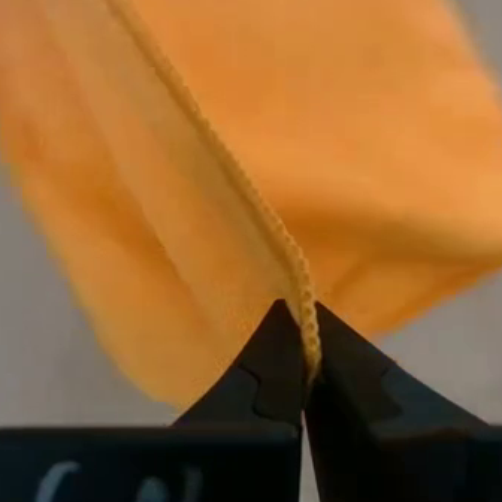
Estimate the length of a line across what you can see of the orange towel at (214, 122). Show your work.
Actual size ≈ 17.0 cm
Edges: (31, 207), (452, 13)
Size in the image = √((452 - 31)² + (207 - 13)²) = 464 px
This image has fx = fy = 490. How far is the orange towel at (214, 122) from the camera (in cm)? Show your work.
Distance = focal length · actual size / size in the image = 490 · 17.0 / 464 = 18.0 cm
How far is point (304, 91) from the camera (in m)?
0.176
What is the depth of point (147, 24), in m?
0.171
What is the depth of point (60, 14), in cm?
16.9
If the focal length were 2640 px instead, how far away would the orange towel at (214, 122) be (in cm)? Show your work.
Distance = focal length · actual size / size in the image = 2640 · 17.0 / 464 = 96.7 cm
